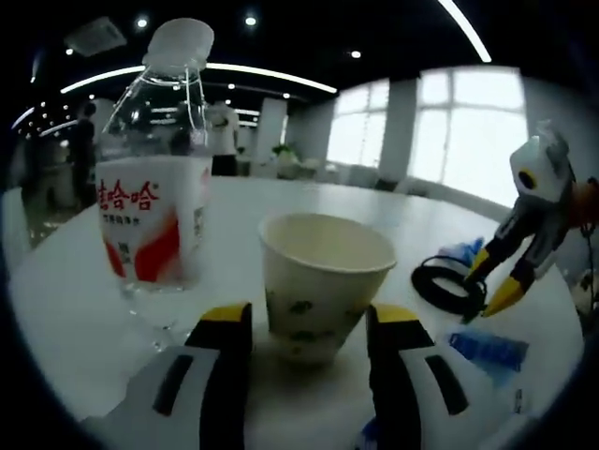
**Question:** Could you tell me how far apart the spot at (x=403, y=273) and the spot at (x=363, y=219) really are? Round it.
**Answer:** Best guess: 23 cm.

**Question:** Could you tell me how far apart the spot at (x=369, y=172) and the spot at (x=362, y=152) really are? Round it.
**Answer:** Best guess: 123 cm.

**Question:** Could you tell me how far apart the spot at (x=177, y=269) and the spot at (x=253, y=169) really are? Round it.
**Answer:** Best guess: 294 cm.

